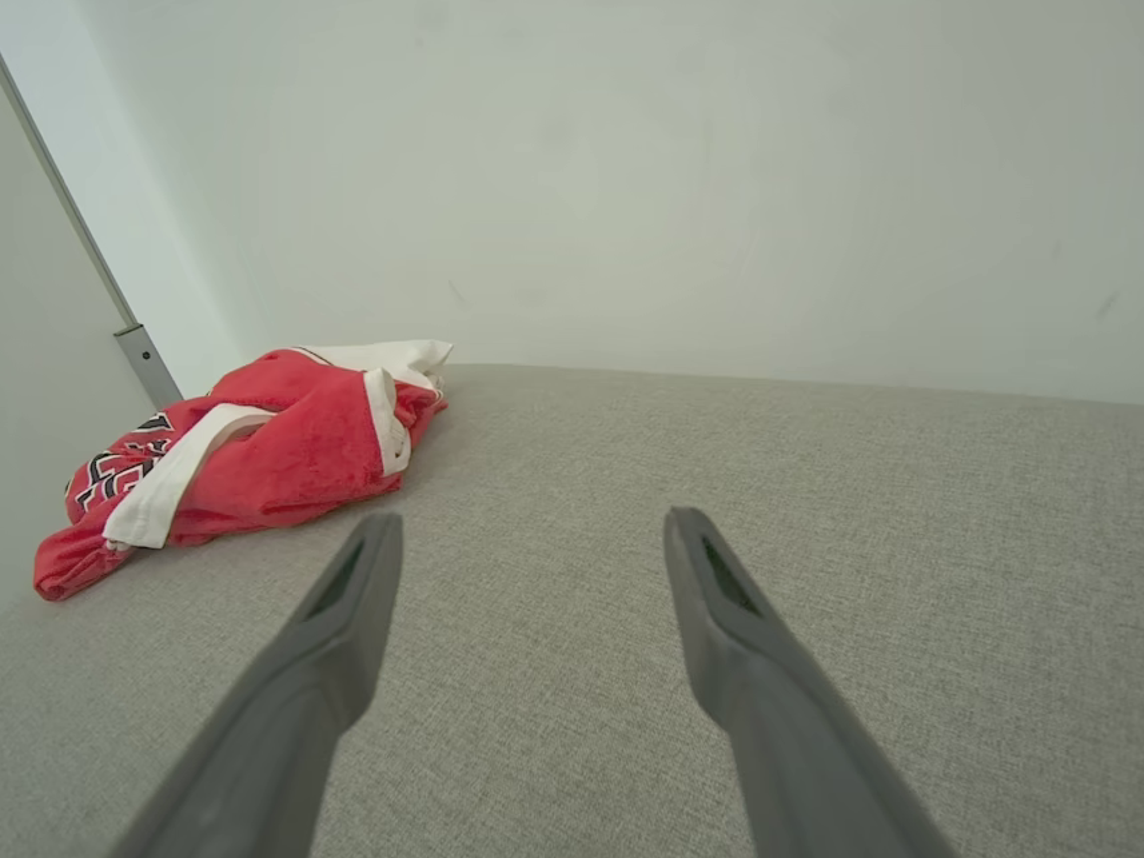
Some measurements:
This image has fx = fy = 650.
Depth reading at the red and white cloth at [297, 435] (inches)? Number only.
13.2
